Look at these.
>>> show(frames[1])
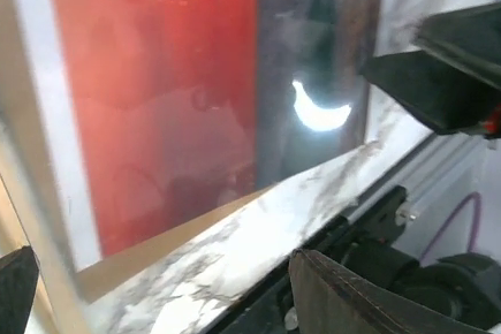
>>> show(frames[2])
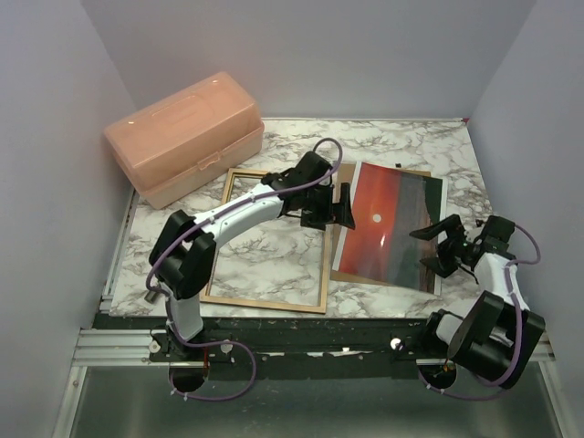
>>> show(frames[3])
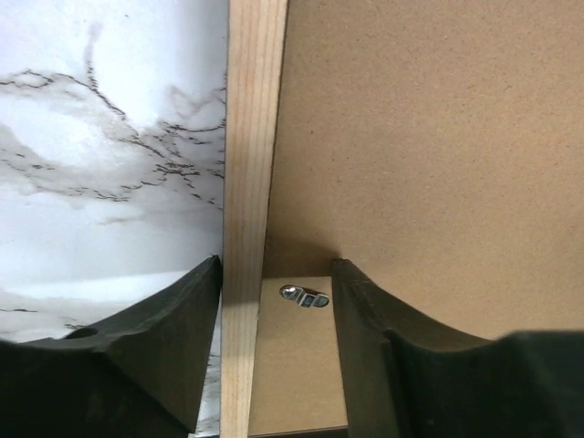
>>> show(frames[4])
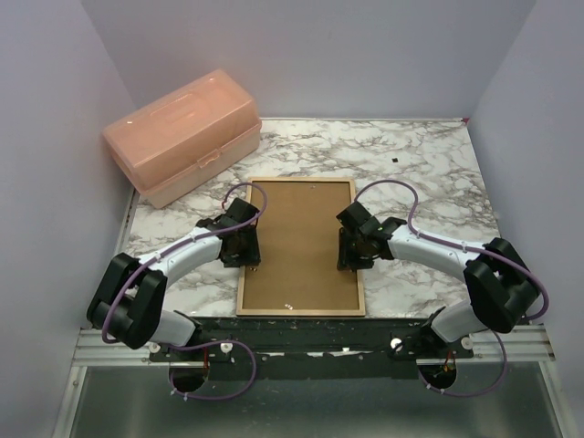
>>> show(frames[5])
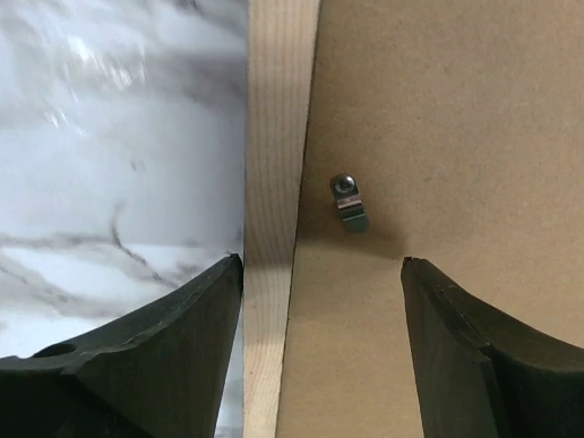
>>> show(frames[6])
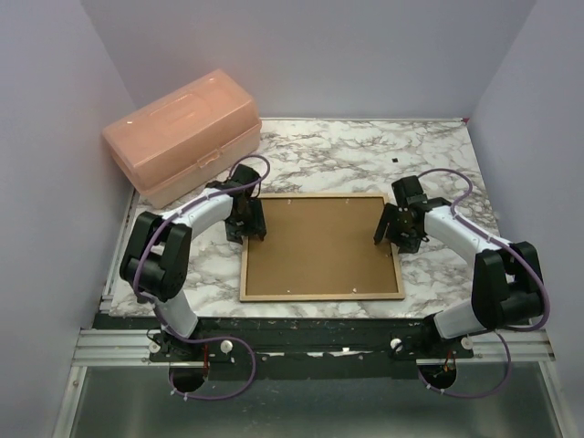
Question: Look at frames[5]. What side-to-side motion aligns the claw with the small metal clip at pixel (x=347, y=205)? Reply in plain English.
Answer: Best guess: 0.7cm to the right.

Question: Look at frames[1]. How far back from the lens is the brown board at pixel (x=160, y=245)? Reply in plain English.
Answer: Looks like 30.4cm.

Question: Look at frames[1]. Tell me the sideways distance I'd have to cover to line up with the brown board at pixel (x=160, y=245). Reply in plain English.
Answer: Best guess: 1.1cm to the left.

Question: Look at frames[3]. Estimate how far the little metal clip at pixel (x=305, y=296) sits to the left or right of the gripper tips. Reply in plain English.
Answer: 1.1cm to the right or so.

